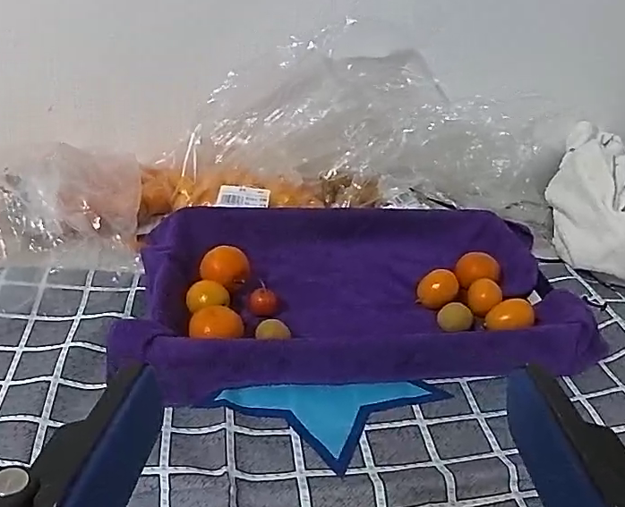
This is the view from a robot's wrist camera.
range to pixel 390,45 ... 61.8 cm
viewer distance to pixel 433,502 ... 29.9 cm
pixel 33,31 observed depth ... 54.8 cm
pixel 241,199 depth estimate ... 58.5 cm
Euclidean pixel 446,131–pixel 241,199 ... 25.7 cm
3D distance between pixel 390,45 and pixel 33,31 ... 42.8 cm
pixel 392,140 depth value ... 63.3 cm
